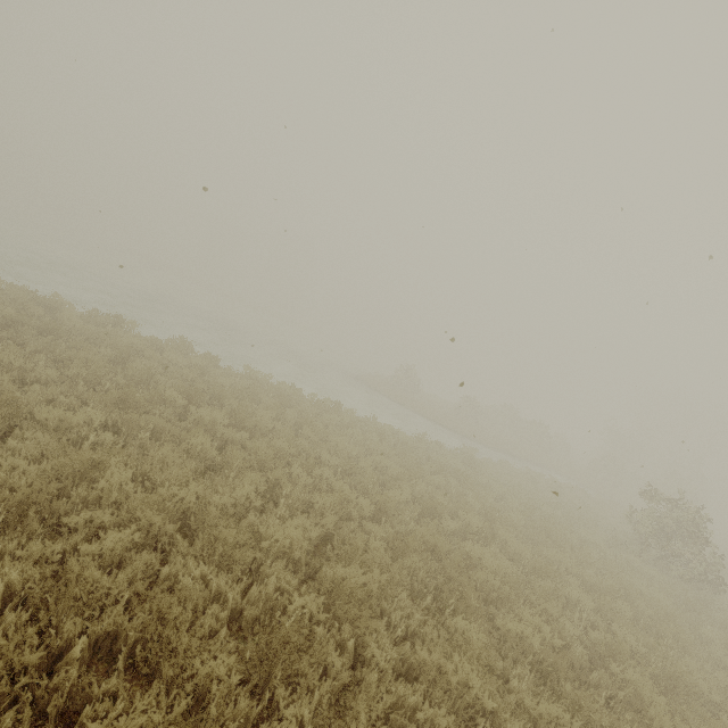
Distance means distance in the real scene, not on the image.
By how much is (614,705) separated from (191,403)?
9306mm

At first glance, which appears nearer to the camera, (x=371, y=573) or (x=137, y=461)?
(x=371, y=573)

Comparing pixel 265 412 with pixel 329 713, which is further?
pixel 265 412

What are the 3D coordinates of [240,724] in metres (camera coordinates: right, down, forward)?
(-1.04, 3.03, 3.06)

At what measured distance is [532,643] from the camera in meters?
5.20

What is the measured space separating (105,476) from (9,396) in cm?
208

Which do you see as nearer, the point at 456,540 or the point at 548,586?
the point at 548,586

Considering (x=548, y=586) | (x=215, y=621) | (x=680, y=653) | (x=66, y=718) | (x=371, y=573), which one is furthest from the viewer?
(x=680, y=653)

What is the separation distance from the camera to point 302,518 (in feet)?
18.4

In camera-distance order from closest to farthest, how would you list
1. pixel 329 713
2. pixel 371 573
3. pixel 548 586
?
pixel 329 713
pixel 371 573
pixel 548 586

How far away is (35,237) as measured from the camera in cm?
3152

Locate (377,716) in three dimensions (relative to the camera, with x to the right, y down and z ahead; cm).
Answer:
(13, 355, 367)

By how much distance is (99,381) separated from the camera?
8047 mm

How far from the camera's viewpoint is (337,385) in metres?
24.0

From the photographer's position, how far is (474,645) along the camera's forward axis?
446 cm

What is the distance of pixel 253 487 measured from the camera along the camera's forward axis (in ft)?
20.1

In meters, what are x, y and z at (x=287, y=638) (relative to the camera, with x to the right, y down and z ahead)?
(-0.74, 2.65, 3.51)

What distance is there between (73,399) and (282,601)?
213 inches

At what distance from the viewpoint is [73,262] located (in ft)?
85.0

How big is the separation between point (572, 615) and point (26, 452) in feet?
30.9

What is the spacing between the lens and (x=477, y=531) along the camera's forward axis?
8750 mm

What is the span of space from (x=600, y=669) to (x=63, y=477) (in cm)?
817

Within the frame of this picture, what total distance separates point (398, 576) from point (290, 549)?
1.66 meters
